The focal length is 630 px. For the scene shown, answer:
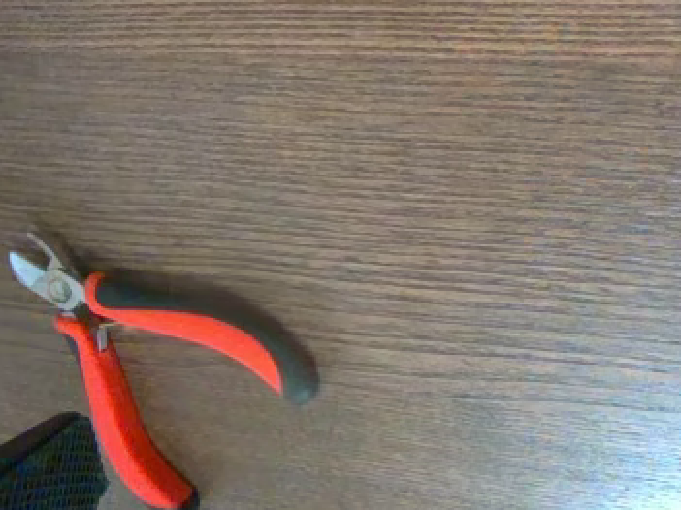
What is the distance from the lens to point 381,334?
20.3 centimetres

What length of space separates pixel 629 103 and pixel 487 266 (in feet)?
0.204

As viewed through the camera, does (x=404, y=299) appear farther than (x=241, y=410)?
No

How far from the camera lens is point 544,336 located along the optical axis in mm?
190

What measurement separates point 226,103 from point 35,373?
0.124 metres

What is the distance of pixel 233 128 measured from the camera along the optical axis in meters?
0.200

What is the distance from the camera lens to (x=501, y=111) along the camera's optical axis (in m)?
0.178

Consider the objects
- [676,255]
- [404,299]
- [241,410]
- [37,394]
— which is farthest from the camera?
[37,394]

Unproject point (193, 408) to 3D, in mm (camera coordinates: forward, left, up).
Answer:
(226, 50, -53)

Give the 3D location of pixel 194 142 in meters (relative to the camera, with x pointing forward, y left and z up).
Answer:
(0.204, 0.046, 0.036)

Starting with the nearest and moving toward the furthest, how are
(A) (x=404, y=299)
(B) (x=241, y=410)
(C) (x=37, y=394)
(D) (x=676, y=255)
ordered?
(D) (x=676, y=255) < (A) (x=404, y=299) < (B) (x=241, y=410) < (C) (x=37, y=394)

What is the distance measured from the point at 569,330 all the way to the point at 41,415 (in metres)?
0.190

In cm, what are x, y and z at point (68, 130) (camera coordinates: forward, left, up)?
(21.5, 9.0, 4.2)

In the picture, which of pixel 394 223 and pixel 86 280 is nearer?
pixel 394 223

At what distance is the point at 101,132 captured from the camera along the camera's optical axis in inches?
8.34

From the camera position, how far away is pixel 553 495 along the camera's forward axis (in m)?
0.200

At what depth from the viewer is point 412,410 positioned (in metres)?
0.206

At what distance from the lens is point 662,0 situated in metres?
0.160

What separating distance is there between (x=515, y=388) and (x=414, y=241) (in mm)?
56

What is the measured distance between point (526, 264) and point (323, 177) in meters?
0.068

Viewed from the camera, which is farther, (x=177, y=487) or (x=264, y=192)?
(x=177, y=487)

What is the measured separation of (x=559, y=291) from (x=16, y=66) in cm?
19.1

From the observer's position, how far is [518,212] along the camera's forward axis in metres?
0.183
